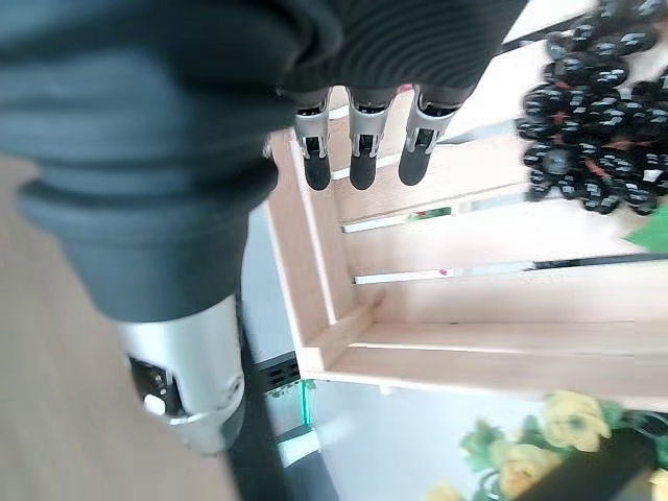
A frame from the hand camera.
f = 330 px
Relative to the camera, the surface at <414, 20> sits at a depth of 7 centimetres.
Of the pair the surface at <44, 140> and the surface at <346, 268>, the one farther out is the surface at <346, 268>.
Between the surface at <161, 276> and the surface at <451, 104>, the one lying at greater depth is the surface at <451, 104>.
Looking at the surface at <206, 235> and the surface at <458, 254>, what sits nearer the lens is the surface at <206, 235>.
The Euclidean distance from the surface at <161, 276> to the surface at <346, 268> measures 32 centimetres.
The surface at <206, 235> and the surface at <451, 104> sit about 10 centimetres from each other.
